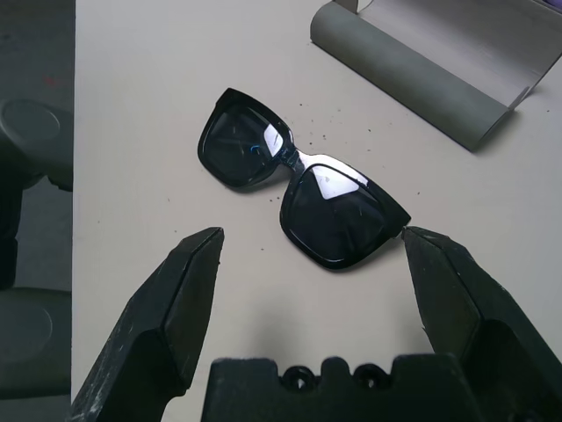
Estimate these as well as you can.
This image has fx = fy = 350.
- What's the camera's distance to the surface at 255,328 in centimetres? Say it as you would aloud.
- Seventeen centimetres.
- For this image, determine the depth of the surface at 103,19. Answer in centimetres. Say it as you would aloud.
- Twenty-seven centimetres.
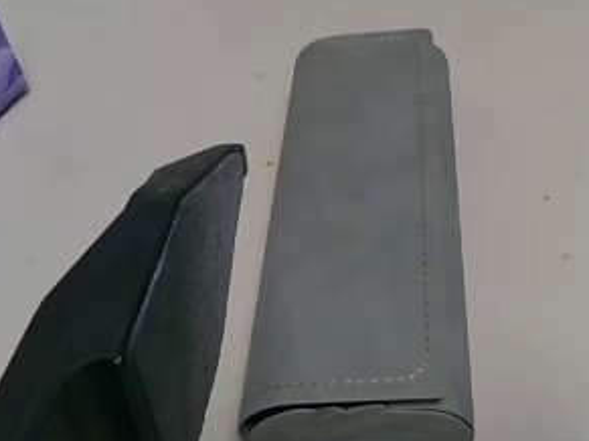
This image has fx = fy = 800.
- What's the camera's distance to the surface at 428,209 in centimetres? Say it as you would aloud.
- Twenty-four centimetres.
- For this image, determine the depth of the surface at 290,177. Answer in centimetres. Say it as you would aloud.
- Twenty-five centimetres.
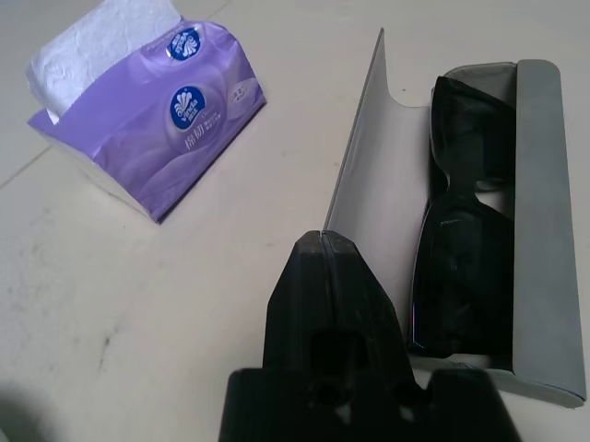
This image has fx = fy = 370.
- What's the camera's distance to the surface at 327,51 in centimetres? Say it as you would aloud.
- Twenty-eight centimetres.
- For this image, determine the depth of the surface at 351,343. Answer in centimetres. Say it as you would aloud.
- Seven centimetres.
